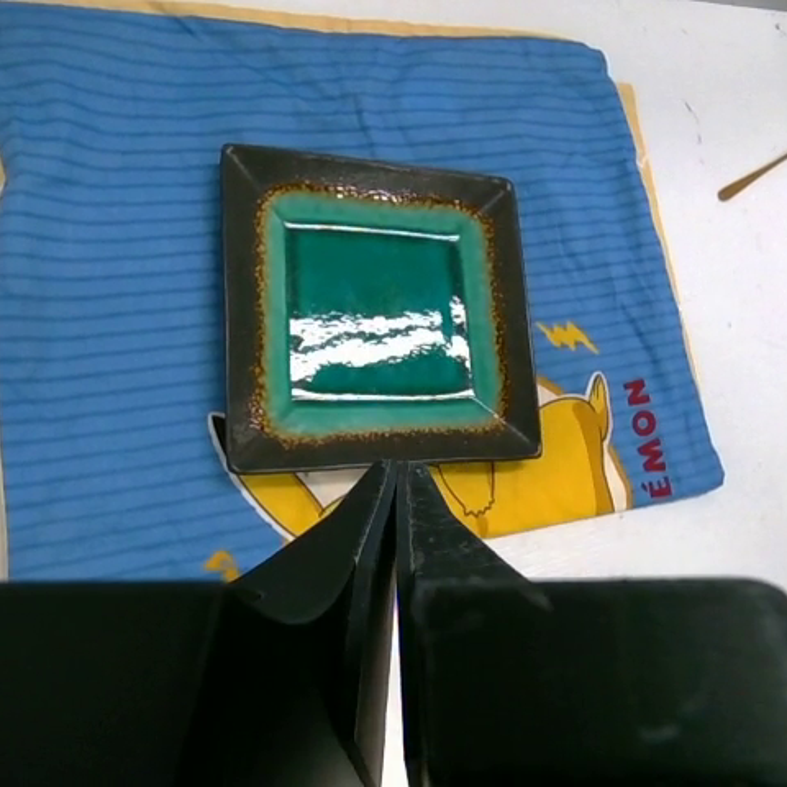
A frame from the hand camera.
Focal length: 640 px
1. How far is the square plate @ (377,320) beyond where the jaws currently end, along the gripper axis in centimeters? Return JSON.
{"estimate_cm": 23}
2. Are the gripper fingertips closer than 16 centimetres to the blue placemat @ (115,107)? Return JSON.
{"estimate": false}
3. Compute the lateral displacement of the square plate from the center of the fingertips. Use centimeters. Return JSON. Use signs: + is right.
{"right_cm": -2}
